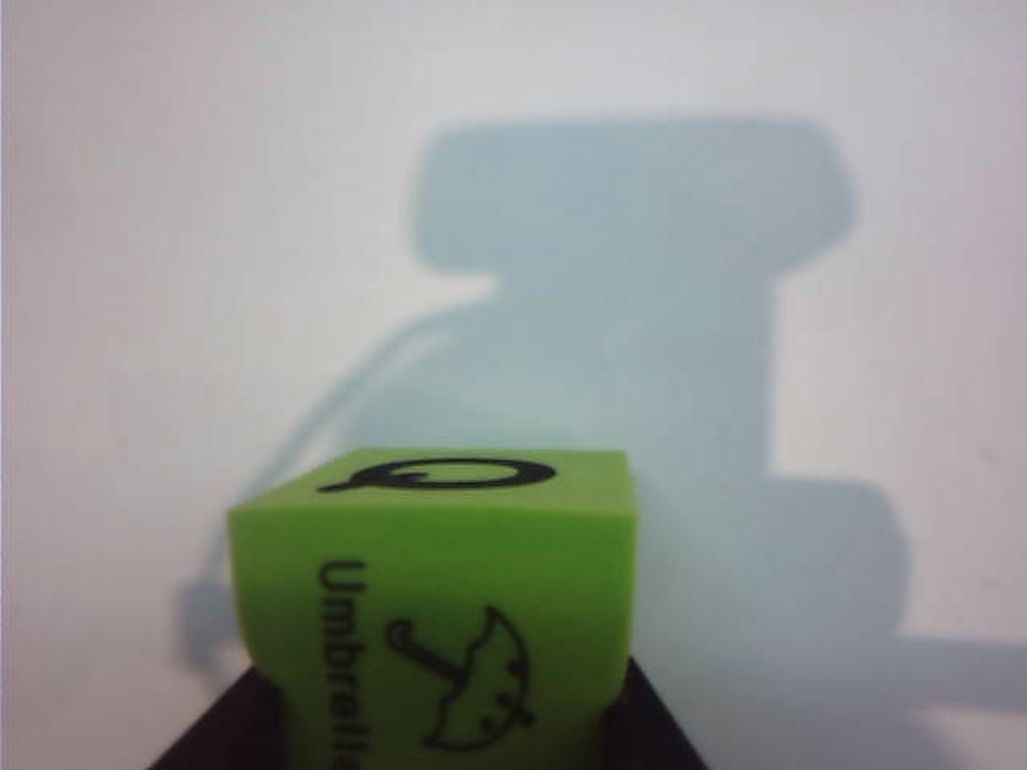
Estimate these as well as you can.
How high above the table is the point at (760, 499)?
Its height is 0.0 centimetres.
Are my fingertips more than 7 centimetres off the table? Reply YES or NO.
NO
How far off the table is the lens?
The camera is at 14.7 centimetres.
